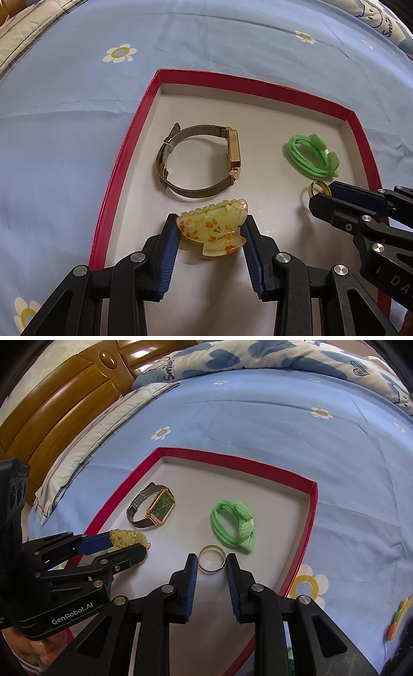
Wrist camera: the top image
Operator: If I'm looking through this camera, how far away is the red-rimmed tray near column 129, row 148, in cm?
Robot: about 13cm
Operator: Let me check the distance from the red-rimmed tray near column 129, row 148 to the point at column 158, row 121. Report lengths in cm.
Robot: about 5cm
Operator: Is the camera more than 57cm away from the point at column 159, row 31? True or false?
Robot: false
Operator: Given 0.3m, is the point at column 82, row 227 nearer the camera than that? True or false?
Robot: true
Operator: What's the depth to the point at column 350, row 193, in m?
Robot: about 0.13m
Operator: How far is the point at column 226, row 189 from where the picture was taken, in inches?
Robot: about 6in
